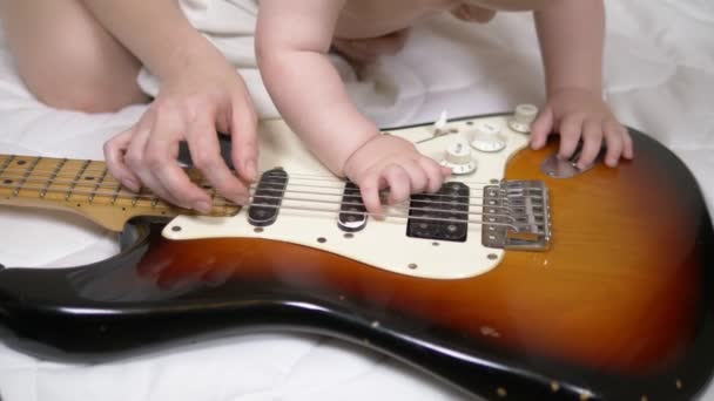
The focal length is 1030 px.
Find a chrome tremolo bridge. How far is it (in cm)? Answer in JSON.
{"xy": [517, 216], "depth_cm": 65.7}
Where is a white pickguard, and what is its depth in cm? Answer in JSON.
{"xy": [375, 232], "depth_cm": 64.8}
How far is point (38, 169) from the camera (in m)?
0.692
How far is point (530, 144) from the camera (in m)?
0.739
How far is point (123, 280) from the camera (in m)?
0.613
